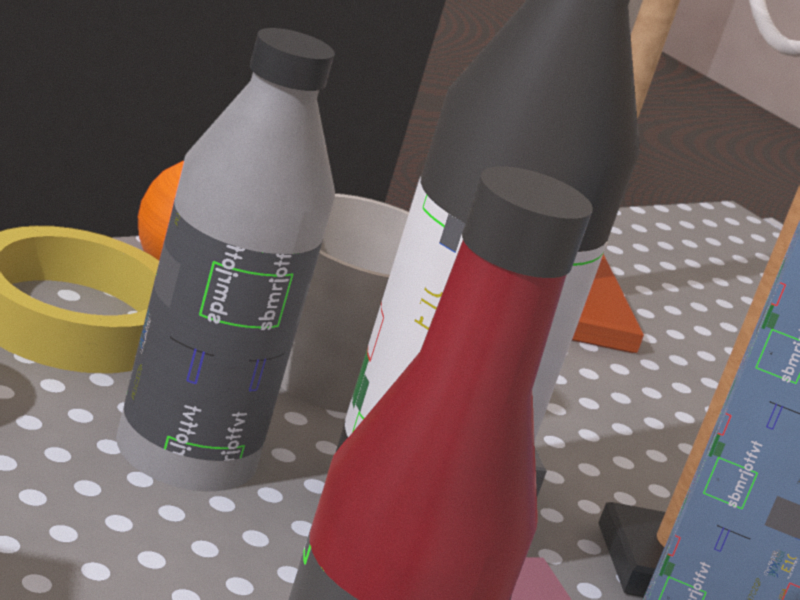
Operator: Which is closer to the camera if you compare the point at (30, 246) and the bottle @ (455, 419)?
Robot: The bottle @ (455, 419).
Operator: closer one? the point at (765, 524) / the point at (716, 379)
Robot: The point at (765, 524).
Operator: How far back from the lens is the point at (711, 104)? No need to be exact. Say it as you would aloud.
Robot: Three thousand nine hundred forty-one millimetres.
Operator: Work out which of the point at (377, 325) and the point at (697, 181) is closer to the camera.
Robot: The point at (377, 325).
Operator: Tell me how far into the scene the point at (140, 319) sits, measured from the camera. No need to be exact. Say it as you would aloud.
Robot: Seven hundred seventy-five millimetres.
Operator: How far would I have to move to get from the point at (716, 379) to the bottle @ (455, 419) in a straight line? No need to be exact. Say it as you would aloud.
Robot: Five hundred twenty-six millimetres.
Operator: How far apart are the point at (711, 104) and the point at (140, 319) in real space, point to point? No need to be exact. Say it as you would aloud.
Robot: Three thousand three hundred three millimetres.
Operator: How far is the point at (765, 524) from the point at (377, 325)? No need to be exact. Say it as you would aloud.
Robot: One hundred seventy-one millimetres.
